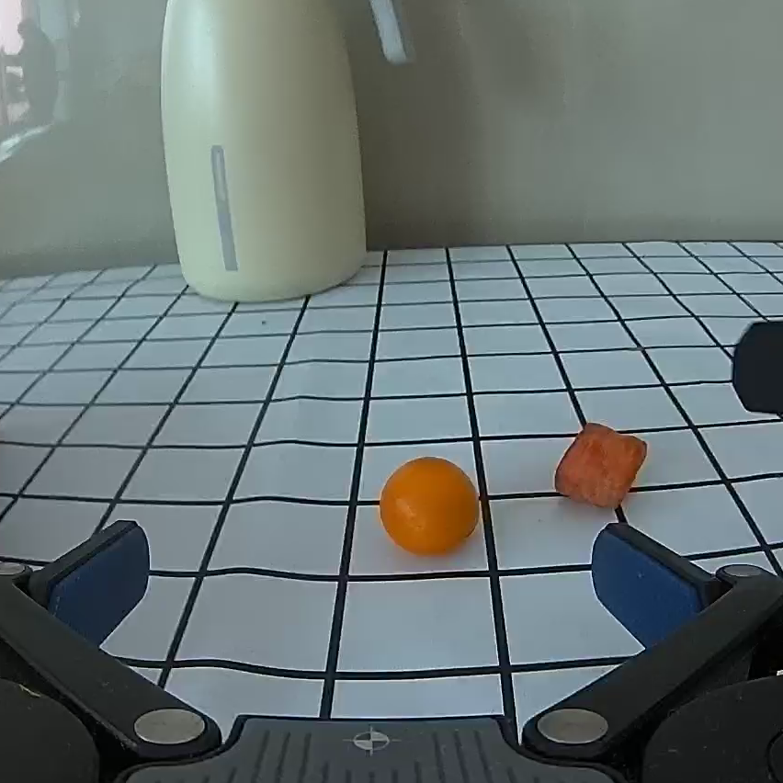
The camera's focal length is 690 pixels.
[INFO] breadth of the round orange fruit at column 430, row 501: 3 centimeters
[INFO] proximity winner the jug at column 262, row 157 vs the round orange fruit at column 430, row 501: the round orange fruit
